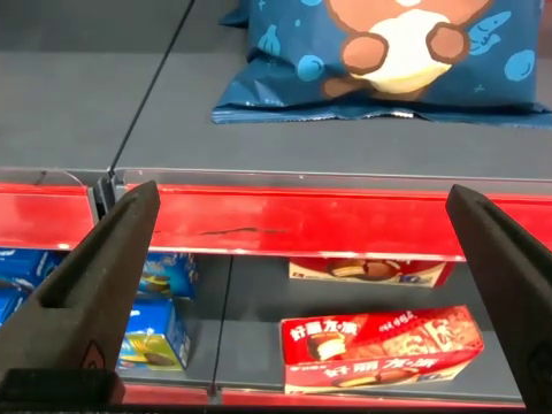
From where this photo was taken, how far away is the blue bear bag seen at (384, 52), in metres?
0.198

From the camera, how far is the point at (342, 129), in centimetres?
23.2

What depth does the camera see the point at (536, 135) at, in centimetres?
22.6

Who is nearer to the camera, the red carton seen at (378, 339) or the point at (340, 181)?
point at (340, 181)

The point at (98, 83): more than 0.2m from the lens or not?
yep

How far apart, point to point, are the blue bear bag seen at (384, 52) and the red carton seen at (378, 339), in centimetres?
36.9

